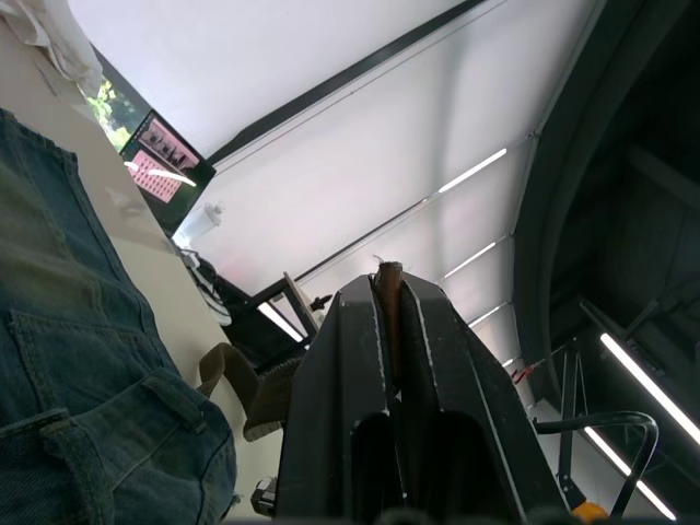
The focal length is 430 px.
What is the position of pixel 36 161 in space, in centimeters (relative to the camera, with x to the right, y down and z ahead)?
(-27.8, -8.2, 38.7)

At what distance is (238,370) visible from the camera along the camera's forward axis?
50.2cm

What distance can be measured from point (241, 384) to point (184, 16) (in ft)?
2.940

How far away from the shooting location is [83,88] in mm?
647

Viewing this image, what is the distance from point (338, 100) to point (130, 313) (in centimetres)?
136.7

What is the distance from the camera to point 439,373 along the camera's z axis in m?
0.063

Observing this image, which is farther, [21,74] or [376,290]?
[21,74]

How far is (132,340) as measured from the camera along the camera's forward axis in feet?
1.141

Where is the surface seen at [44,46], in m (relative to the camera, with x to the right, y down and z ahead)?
(-0.399, -0.273, 0.572)

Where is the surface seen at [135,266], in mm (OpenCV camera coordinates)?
(-228, 14, 467)

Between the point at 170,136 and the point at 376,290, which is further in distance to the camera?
the point at 170,136

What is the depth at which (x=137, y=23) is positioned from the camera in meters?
0.925

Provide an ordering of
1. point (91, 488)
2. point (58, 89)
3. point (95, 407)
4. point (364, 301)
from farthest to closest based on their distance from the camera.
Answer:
point (58, 89), point (95, 407), point (91, 488), point (364, 301)

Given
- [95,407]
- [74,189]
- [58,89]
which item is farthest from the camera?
[58,89]

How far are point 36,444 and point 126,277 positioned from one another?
0.872 feet

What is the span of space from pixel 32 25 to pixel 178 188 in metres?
0.607

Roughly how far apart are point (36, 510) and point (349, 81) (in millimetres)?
1527

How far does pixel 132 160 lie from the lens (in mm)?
925

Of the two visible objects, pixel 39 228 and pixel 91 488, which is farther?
pixel 39 228

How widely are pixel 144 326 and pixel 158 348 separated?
0.075 ft

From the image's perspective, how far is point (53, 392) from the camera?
0.235 metres

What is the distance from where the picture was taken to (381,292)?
0.285ft

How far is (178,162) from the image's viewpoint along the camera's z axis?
1073mm
